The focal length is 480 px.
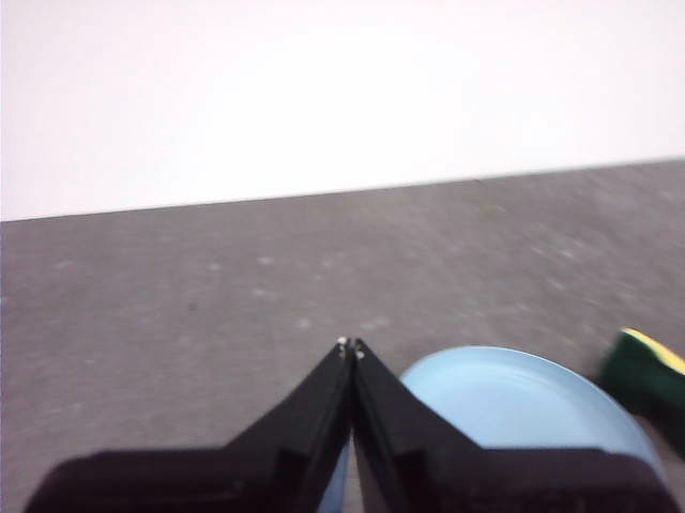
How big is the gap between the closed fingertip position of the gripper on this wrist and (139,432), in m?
0.342

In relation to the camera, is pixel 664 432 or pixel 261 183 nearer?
pixel 664 432

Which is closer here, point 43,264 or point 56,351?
point 56,351

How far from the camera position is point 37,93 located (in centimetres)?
64.6

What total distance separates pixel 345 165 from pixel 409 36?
220 millimetres

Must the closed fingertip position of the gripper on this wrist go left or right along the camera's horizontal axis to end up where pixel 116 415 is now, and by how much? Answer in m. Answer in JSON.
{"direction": "left", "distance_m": 0.200}

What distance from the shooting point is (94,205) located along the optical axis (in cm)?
74.2

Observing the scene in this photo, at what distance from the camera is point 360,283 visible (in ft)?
1.978

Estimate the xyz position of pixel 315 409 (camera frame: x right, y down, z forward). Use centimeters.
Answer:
(-0.7, 2.9, 9.1)

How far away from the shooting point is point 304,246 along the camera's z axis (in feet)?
2.221

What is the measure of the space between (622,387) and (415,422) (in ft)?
1.425

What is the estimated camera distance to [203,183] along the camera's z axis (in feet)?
2.534

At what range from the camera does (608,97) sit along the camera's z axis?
90.7cm

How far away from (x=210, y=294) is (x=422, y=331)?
0.822 feet

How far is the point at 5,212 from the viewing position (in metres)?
0.710

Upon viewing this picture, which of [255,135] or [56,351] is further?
[255,135]

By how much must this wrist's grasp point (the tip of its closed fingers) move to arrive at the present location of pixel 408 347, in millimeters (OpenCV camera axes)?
(60, 67, 372)

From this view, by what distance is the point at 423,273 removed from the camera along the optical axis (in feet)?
2.065

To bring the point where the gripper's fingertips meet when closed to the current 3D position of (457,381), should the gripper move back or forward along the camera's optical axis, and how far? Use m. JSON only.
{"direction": "forward", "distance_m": 0.321}

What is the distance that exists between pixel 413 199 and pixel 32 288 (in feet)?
1.829

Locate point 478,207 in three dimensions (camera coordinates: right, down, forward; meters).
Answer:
(0.211, -0.082, 0.801)

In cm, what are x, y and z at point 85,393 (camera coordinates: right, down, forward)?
(-23.7, 12.2, 43.6)

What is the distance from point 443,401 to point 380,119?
51.1cm

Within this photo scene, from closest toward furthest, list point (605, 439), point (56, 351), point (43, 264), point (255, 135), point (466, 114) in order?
point (605, 439), point (56, 351), point (43, 264), point (255, 135), point (466, 114)

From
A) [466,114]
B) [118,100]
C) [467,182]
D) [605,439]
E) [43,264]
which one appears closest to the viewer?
[605,439]

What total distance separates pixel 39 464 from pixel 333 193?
1.884 feet

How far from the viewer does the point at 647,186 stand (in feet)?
2.954
